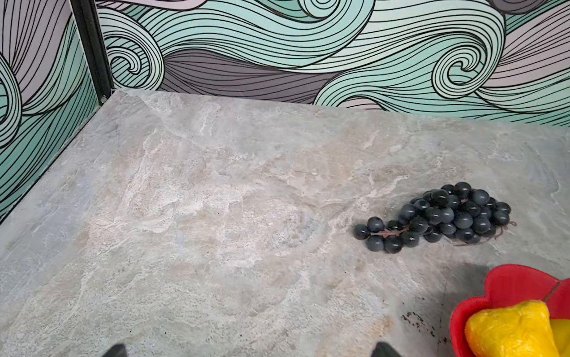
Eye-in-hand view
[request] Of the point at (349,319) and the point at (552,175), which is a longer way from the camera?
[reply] the point at (552,175)
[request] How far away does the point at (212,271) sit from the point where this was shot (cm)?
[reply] 32.3 centimetres
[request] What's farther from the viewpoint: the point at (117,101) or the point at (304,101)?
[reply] the point at (304,101)
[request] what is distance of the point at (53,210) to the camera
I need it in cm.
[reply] 34.6 centimetres
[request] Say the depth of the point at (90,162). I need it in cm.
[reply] 41.8 centimetres
